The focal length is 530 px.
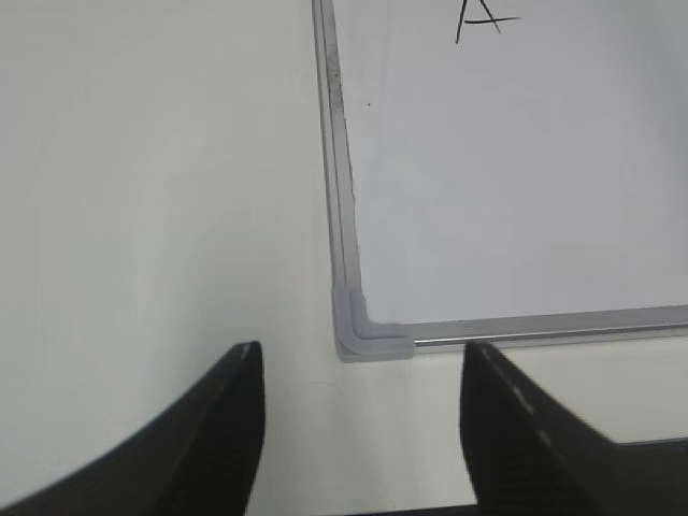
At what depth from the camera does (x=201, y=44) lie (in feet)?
1.505

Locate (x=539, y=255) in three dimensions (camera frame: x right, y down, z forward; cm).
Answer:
(13.3, 1.0, 36.3)

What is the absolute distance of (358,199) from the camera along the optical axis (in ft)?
1.256

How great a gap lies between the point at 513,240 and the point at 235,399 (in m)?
0.307

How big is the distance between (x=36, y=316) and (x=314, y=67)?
11.05 inches

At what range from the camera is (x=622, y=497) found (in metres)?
0.064

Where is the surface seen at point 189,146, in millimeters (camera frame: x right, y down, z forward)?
(-118, -72, 406)

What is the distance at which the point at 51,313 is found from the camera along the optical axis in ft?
1.117

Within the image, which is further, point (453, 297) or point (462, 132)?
point (462, 132)

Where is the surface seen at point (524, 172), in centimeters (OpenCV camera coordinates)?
(13.4, -5.1, 39.6)

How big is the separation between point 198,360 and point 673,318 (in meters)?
0.302

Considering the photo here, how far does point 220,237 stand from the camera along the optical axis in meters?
0.369

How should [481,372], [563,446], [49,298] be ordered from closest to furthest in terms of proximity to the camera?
[563,446], [481,372], [49,298]

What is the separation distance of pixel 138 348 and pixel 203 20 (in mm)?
298

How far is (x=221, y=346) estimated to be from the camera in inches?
13.06

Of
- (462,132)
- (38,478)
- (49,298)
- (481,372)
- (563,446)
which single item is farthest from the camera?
(462,132)

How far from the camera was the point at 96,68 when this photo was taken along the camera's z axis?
444 mm

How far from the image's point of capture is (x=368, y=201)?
0.382 meters

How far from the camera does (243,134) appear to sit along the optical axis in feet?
1.352

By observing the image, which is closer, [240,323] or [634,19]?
[240,323]

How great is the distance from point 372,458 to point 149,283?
0.591 ft

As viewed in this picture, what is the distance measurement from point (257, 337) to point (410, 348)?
0.316 feet

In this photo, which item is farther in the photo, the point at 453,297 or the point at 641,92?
the point at 641,92
